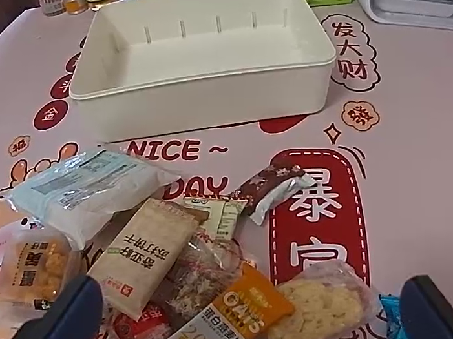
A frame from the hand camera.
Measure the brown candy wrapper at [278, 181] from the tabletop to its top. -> 0.021 metres
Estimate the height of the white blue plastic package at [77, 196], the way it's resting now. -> 0.073 metres
